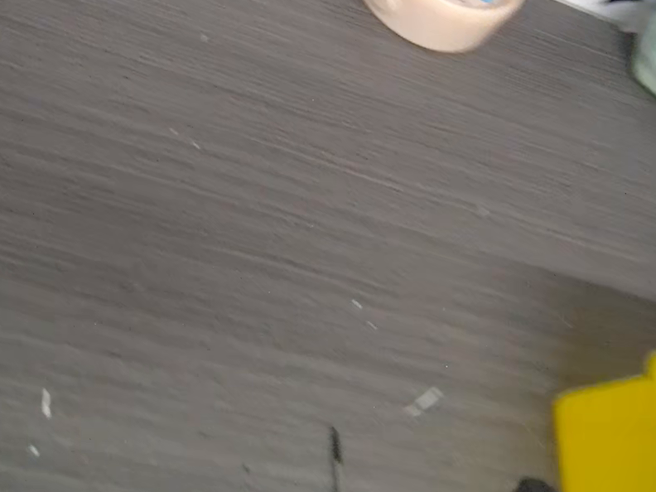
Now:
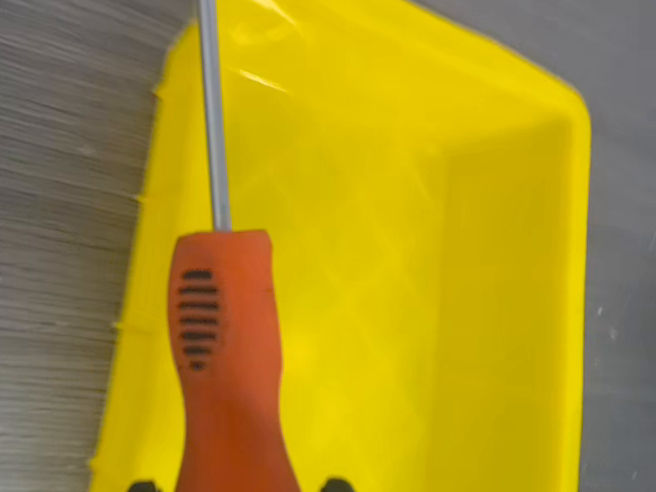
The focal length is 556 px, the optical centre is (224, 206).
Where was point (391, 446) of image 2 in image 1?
out of view
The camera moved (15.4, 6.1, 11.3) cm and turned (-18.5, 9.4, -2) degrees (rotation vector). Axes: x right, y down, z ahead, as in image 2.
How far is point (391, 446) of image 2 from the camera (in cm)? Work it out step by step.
Match in image 1: out of view, so can't triangulate
Depth by eye ~ 26.7 cm
